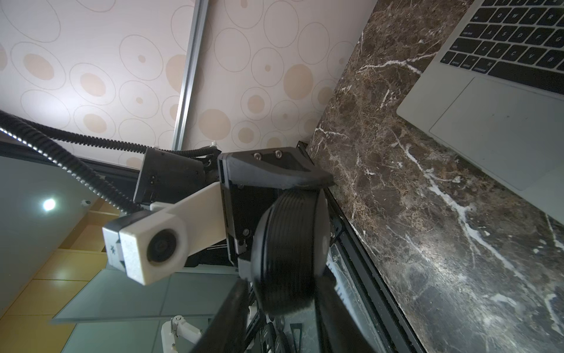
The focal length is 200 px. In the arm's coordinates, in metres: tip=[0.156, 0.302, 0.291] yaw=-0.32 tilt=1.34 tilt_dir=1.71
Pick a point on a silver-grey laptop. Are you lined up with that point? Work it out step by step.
Silver-grey laptop: pixel (484, 101)
Going straight down, the gripper lands at: (284, 288)
Gap right in the image ~ 0.073 m
Gap up in the image ~ 0.212 m
Image right, in the arm's axes = (cos(yaw), sin(yaw)) = (cos(-0.32), sin(-0.32)) = (0.949, -0.315)
Image up, in the arm's axes = (-sin(yaw), cos(yaw)) = (0.315, 0.949)
Move = gap right * image right + gap up * image up = 0.073 * (0.949, -0.315) + 0.212 * (0.315, 0.949) = (0.136, 0.178) m
Target = tip + move = (0.156, 0.302) + (0.136, 0.178) = (0.292, 0.480) m
Length of the move = sqrt(0.136**2 + 0.178**2) = 0.224 m
Lined up (within 0.02 m)? 0.224 >= 0.02, so no
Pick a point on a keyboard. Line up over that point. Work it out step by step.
Keyboard: pixel (508, 44)
Going straight down, the gripper lands at: (284, 288)
Gap right in the image ~ 0.121 m
Gap up in the image ~ 0.260 m
Image right, in the arm's axes = (cos(yaw), sin(yaw)) = (cos(-0.32), sin(-0.32)) = (0.949, -0.315)
Image up, in the arm's axes = (-sin(yaw), cos(yaw)) = (0.315, 0.949)
Move = gap right * image right + gap up * image up = 0.121 * (0.949, -0.315) + 0.260 * (0.315, 0.949) = (0.197, 0.209) m
Target = tip + move = (0.156, 0.302) + (0.197, 0.209) = (0.353, 0.511) m
Length of the move = sqrt(0.197**2 + 0.209**2) = 0.287 m
Lined up before moving (within 0.02 m)? 0.287 >= 0.02, so no
